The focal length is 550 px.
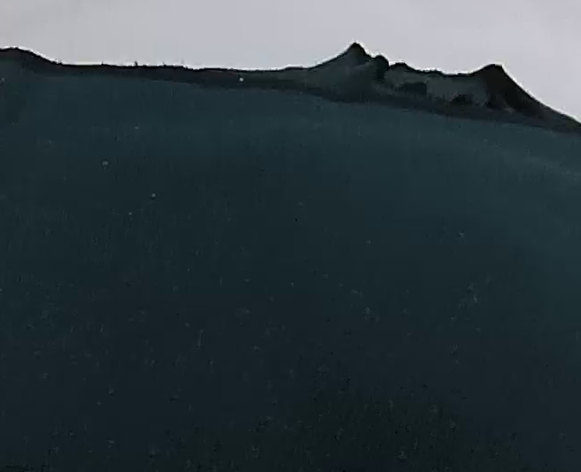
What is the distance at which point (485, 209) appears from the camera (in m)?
0.203

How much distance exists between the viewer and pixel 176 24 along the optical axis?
0.326 metres

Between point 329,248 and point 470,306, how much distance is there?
48mm

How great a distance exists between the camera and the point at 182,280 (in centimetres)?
14.8

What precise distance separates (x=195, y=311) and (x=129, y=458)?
4.4 cm

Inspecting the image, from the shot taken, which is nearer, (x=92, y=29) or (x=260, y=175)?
(x=260, y=175)

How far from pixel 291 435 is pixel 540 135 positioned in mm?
227

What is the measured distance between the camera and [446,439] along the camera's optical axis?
133 mm

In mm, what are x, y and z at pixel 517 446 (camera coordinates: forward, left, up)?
(136, -65, -54)

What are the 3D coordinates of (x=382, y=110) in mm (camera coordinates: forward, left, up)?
(248, -43, 58)

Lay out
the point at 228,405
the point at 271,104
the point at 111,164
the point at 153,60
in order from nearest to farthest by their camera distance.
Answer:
1. the point at 228,405
2. the point at 111,164
3. the point at 271,104
4. the point at 153,60

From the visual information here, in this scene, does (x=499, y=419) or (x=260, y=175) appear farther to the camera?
(x=260, y=175)

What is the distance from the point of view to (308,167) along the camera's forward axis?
7.66 inches

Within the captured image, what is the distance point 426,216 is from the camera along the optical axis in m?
0.190

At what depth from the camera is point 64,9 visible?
0.332 m

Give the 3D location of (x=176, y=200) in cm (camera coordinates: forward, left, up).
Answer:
(17.1, 3.5, 1.1)

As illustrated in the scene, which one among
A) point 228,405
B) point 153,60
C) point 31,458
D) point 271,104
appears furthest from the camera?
point 153,60

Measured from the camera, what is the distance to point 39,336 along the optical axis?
126 mm

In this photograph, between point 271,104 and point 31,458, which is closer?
point 31,458

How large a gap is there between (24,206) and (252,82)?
0.124m

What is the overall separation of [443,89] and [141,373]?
23.0 centimetres

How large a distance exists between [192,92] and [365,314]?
12.5cm

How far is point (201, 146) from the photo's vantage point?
19.3cm
